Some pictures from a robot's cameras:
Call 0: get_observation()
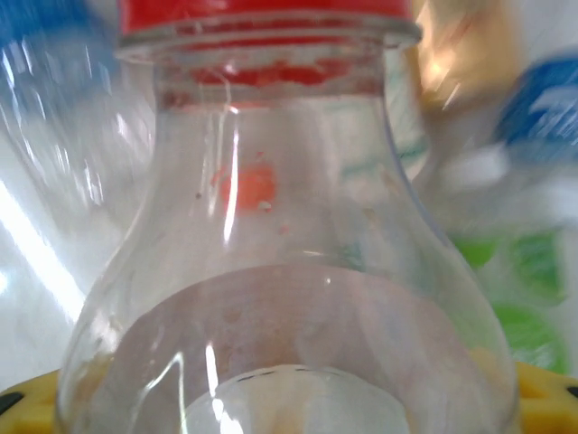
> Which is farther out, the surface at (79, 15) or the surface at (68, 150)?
The surface at (68, 150)
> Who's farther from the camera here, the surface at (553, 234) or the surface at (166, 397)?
The surface at (553, 234)
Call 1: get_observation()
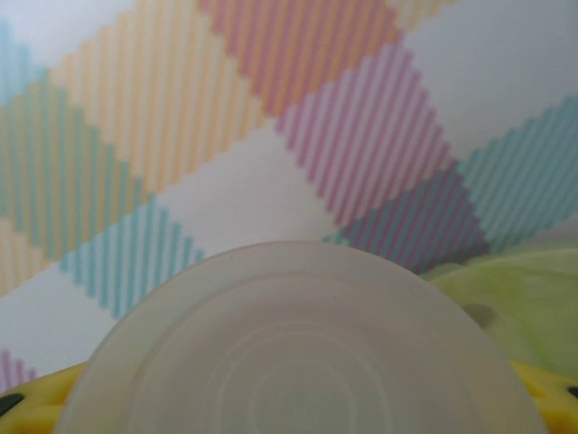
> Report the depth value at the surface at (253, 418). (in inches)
2.4 in
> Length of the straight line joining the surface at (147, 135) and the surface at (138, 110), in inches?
0.6 in
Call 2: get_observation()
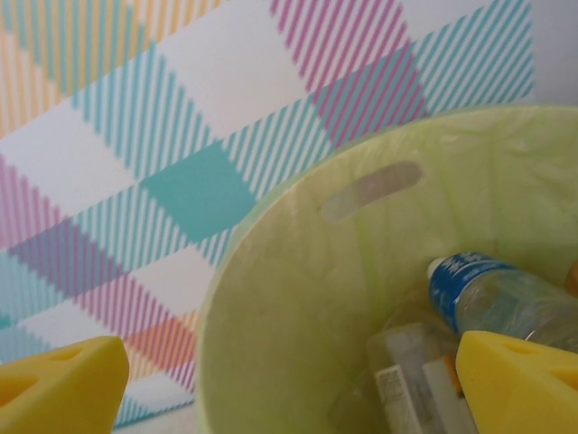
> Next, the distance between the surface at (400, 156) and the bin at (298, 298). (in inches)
5.5 in
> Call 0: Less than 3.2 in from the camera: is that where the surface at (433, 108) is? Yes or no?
No
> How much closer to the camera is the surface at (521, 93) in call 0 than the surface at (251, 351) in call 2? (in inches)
1.4 in
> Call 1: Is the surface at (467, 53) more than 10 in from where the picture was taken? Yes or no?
No
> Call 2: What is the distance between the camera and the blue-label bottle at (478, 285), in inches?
9.7 in
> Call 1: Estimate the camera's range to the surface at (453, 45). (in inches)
7.9 in
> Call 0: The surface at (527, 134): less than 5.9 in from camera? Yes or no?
No
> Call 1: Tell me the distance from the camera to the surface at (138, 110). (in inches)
7.9 in
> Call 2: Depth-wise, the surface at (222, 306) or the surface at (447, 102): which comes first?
The surface at (222, 306)
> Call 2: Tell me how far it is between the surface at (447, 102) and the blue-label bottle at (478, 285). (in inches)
6.2 in
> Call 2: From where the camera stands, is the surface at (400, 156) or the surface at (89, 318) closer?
The surface at (400, 156)
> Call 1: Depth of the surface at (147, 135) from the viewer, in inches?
8.2 in
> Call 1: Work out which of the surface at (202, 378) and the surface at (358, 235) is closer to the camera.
The surface at (202, 378)
